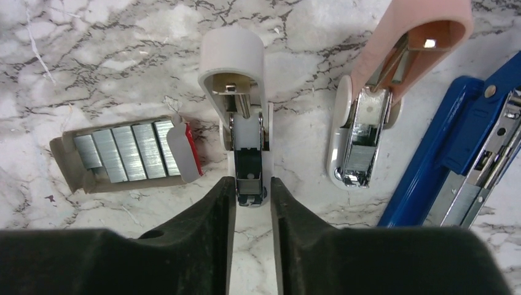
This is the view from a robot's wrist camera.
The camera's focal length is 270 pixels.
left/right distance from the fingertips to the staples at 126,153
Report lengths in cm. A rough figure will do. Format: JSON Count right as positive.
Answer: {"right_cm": -8}
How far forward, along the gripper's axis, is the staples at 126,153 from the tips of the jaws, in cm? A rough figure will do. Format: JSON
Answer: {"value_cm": 2}
